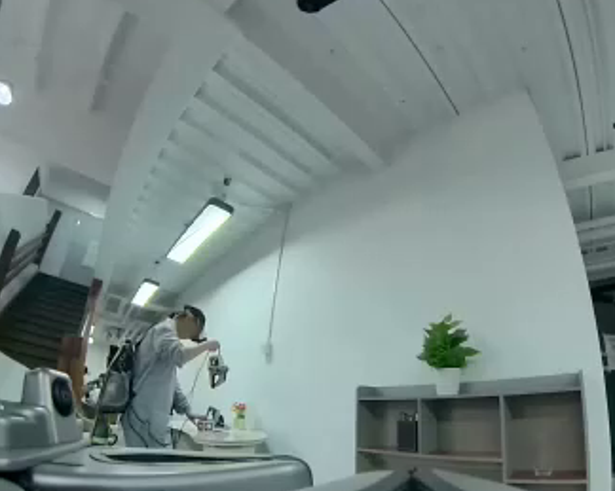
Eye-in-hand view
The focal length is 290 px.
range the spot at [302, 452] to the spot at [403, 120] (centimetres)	209
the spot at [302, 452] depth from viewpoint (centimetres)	138
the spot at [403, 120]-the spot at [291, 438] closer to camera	spot at [291, 438]
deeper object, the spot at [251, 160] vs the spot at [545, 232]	spot at [251, 160]
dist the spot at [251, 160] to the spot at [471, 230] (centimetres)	170
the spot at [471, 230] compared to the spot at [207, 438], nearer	spot at [471, 230]
